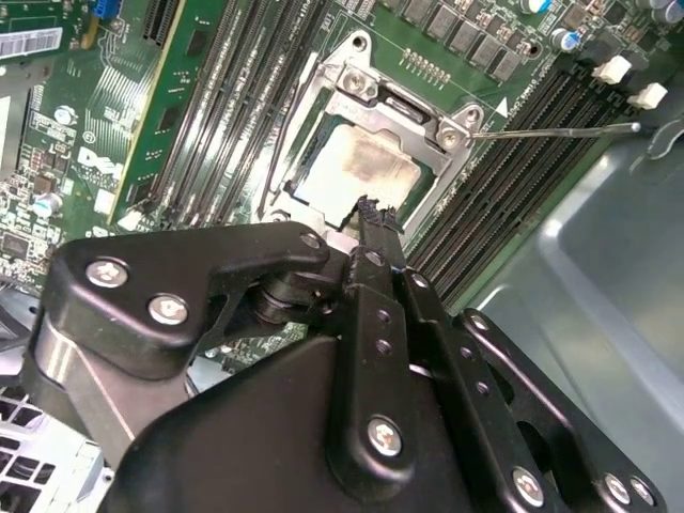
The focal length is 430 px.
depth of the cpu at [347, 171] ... 18.3 centimeters
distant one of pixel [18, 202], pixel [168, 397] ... Pixel [18, 202]
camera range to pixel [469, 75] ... 17.0 centimeters
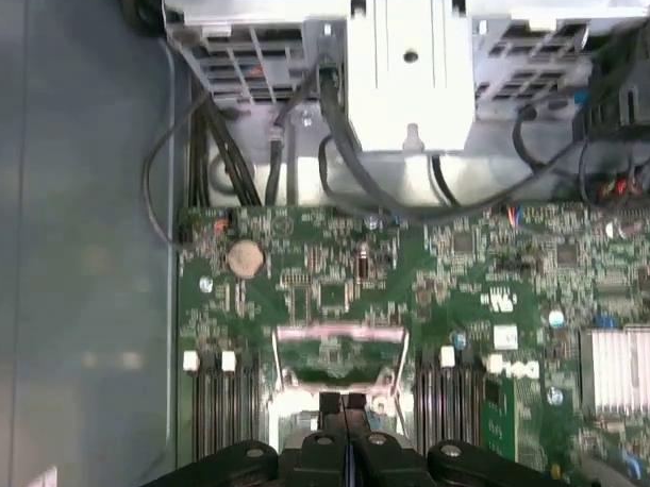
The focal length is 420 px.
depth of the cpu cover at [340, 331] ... 23.4 centimeters
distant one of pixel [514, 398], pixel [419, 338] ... Pixel [419, 338]
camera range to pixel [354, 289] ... 23.9 centimeters
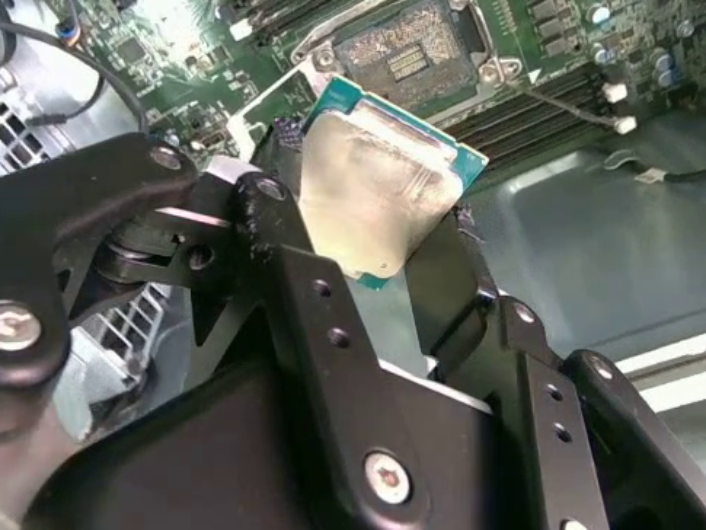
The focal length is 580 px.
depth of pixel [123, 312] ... 33.7 centimeters
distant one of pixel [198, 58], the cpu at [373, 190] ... Pixel [198, 58]
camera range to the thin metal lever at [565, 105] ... 30.1 centimeters
